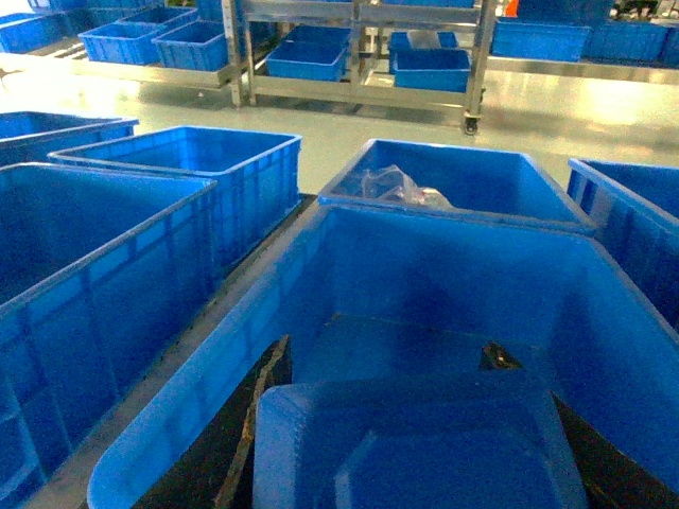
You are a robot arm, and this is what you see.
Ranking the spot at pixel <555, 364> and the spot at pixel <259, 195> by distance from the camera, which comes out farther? spot at pixel <259, 195>
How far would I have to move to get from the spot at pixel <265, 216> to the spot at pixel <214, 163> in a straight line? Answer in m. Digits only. 0.308
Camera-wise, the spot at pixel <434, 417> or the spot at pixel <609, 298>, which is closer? spot at pixel <434, 417>
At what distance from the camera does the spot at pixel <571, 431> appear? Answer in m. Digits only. 0.067
